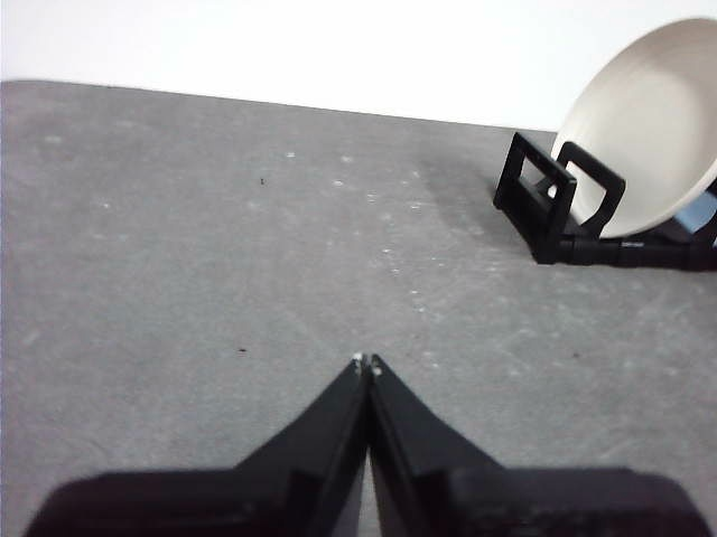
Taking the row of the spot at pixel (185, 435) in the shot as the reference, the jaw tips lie above it.
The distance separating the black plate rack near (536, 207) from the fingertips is 38 cm.
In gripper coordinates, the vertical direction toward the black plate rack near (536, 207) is down.
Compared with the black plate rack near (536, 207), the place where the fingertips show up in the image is lower.
